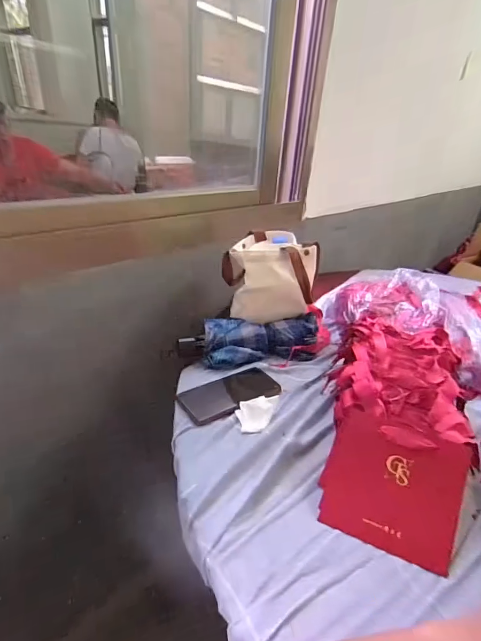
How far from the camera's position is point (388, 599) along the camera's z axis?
13.13 inches

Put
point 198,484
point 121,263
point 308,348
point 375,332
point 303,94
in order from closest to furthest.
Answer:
point 198,484 < point 375,332 < point 308,348 < point 121,263 < point 303,94

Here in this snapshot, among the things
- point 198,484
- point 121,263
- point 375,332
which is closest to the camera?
point 198,484

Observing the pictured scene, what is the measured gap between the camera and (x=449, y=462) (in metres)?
0.391

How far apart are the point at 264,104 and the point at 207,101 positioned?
20.3cm

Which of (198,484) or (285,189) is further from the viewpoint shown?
(285,189)

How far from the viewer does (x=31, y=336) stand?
0.703 meters

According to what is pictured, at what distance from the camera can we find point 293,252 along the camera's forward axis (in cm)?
67.6

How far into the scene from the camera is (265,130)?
33.11 inches

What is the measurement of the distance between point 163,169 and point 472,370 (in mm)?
768

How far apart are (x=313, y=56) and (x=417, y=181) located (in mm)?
931

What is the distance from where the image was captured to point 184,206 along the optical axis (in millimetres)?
831

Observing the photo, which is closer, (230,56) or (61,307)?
(61,307)

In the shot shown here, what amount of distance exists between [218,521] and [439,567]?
0.238m

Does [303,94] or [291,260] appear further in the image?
[303,94]

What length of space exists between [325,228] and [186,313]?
2.023 ft

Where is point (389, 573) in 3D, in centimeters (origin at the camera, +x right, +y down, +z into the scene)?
(15.3, 26.0, 34.7)

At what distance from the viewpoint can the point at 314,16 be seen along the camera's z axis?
850 millimetres

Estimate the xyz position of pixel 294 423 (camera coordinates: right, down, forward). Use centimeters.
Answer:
(8.2, 15.5, 52.6)

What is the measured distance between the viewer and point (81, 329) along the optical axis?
0.766m

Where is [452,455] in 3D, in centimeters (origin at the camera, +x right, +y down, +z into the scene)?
(24.3, 15.5, 39.2)

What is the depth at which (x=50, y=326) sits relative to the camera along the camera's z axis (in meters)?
0.726

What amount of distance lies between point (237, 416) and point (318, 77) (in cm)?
85.4
